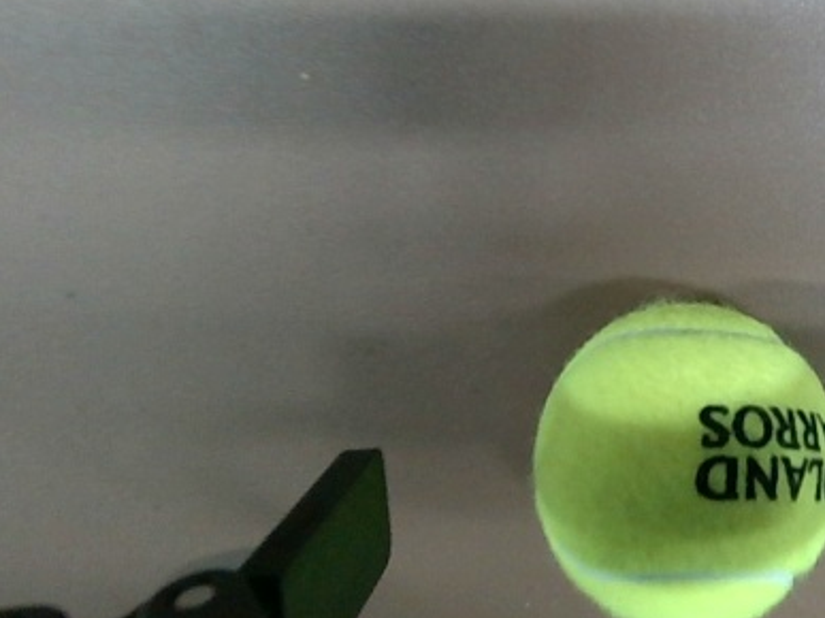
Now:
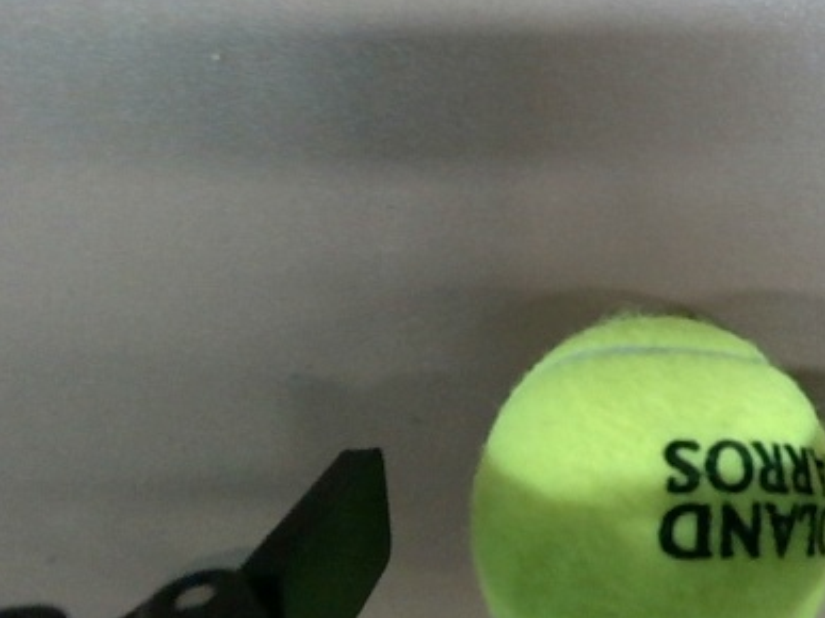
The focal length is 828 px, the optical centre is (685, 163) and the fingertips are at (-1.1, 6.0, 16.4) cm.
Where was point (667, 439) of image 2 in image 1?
[701, 404]
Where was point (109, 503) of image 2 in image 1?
[178, 442]
